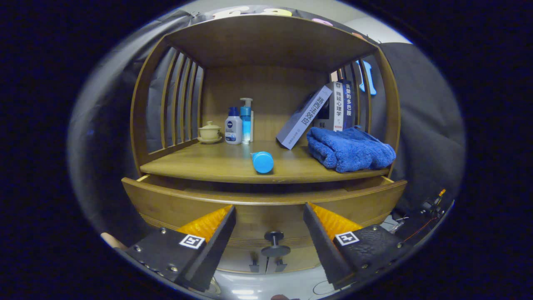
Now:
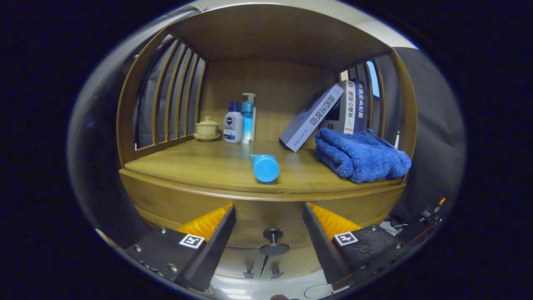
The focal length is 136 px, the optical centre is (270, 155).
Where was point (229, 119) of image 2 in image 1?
[229, 123]
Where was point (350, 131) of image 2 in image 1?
[340, 128]
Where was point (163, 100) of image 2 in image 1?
[169, 107]
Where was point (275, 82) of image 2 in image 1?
[269, 86]
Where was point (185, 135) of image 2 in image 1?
[190, 139]
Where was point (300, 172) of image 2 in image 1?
[292, 165]
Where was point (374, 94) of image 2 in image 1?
[362, 92]
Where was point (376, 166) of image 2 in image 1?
[357, 157]
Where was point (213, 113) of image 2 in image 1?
[214, 118]
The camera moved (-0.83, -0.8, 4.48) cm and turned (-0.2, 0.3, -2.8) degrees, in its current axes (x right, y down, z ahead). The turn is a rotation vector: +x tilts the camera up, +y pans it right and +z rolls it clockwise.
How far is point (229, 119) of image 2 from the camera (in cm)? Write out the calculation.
In image 1: (229, 123)
Lens distortion: too large to triangulate
Depth ≈ 38.4 cm
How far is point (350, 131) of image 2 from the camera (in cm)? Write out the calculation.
In image 1: (340, 128)
Lens distortion: too large to triangulate
Depth ≈ 33.0 cm
